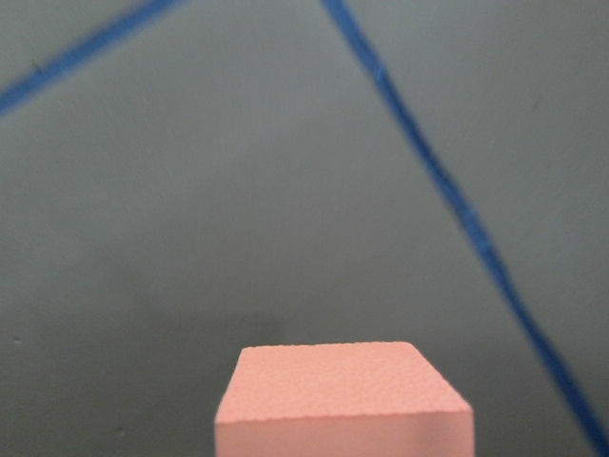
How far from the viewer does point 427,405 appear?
0.119 meters

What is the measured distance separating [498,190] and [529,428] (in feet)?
0.391

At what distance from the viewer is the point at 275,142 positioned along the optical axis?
0.696 ft

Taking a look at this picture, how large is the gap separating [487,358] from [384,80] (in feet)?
0.477

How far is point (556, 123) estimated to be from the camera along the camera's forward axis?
0.221 meters

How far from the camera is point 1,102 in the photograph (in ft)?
0.668

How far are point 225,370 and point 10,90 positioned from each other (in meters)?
0.164

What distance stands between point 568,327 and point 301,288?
0.136 m

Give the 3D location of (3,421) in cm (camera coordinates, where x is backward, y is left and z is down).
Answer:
(-20.4, 14.0, 8.8)

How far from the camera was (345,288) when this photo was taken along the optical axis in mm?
214

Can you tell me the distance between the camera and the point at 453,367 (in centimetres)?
21.7

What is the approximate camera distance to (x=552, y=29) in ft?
0.724

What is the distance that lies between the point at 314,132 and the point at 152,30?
90 millimetres

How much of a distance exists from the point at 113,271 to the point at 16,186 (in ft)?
0.194

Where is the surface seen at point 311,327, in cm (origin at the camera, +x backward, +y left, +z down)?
(-21.3, -0.3, 4.7)

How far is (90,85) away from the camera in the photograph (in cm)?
20.6

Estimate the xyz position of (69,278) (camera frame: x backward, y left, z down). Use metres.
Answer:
(-0.205, 0.109, 0.022)

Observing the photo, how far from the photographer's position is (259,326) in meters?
0.211
